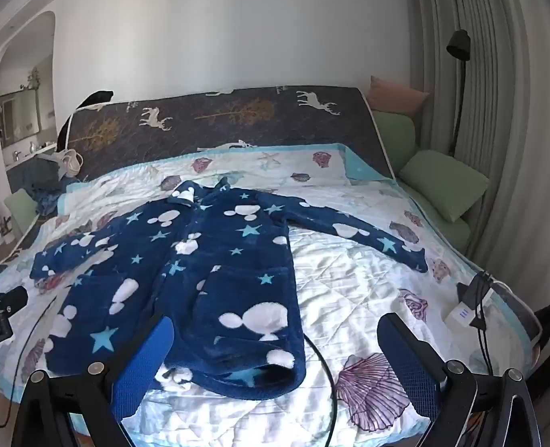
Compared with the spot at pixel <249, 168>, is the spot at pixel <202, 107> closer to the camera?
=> no
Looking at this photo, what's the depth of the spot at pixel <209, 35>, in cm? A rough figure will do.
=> 120 cm
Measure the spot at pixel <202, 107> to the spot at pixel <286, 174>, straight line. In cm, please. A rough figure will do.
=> 70 cm
